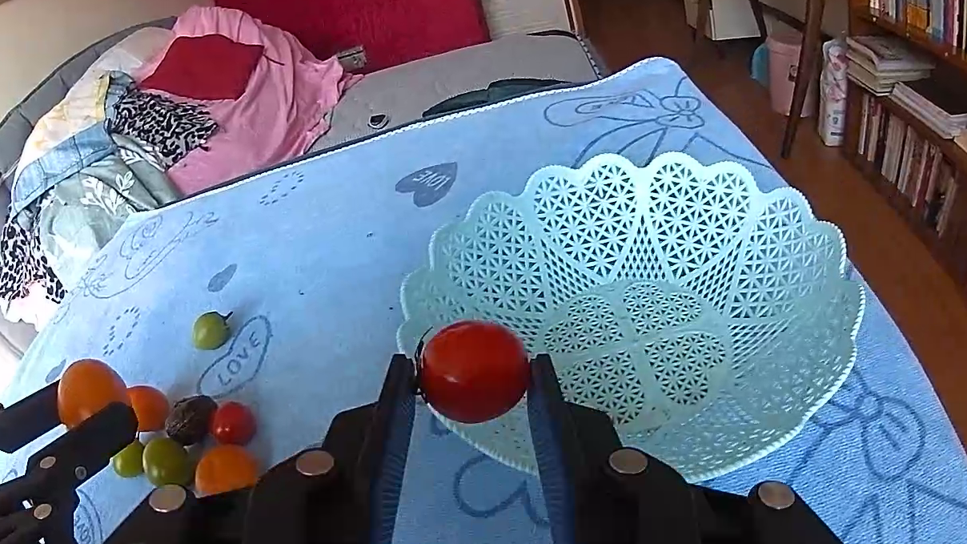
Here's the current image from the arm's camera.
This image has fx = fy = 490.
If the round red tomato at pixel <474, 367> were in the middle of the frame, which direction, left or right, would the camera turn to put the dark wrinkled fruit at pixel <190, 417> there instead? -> left
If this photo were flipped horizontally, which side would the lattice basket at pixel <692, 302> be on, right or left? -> left
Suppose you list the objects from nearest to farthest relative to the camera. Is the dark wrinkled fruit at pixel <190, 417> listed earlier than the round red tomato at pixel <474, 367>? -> no
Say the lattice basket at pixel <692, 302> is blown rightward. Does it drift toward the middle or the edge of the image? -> the edge
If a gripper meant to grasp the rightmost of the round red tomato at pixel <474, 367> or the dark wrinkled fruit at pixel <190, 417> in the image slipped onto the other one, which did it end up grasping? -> the dark wrinkled fruit
